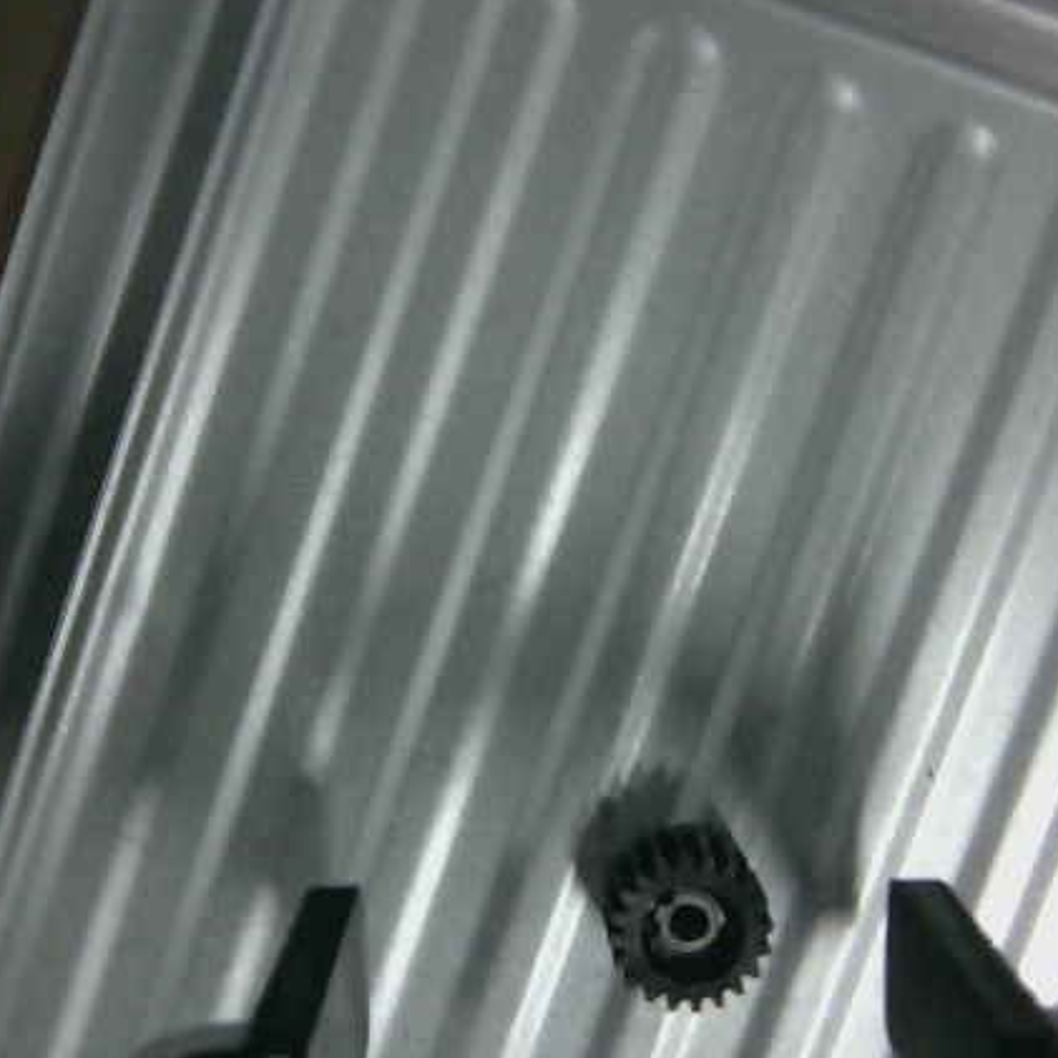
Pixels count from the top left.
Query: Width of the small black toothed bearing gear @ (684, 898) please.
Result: 2.2 cm
